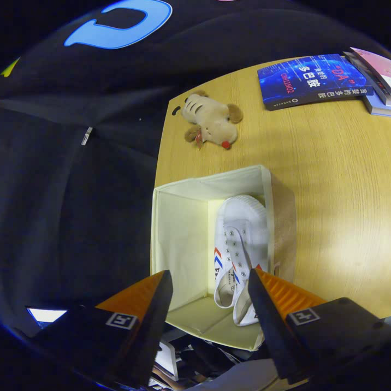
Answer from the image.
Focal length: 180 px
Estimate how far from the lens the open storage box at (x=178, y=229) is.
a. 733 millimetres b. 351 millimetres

b. 351 millimetres

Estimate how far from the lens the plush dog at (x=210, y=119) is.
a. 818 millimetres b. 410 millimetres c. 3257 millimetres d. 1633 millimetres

b. 410 millimetres

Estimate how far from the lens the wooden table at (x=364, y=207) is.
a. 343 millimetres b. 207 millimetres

b. 207 millimetres

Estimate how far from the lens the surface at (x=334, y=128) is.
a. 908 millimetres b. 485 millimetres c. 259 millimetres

c. 259 millimetres

